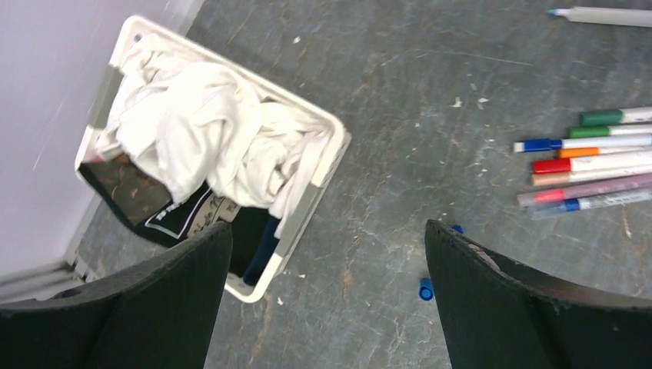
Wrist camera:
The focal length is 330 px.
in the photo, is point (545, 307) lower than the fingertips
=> Yes.
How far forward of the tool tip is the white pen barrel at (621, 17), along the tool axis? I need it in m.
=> 0.224 meters.
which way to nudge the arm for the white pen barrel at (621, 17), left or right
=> Right.
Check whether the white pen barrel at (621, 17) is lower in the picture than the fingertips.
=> No.
